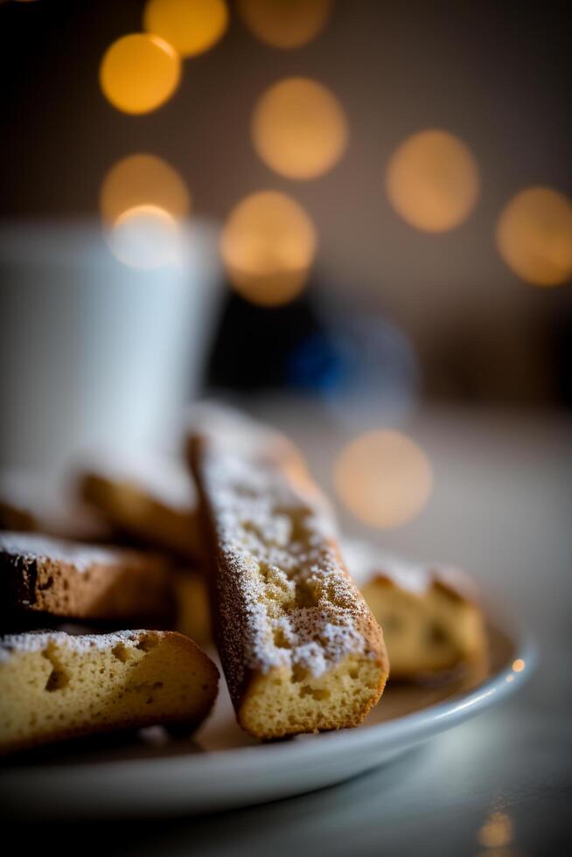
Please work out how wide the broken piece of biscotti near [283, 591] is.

Close to 22 millimeters.

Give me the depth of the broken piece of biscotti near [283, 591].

Roughly 166 millimeters from the viewpoint.

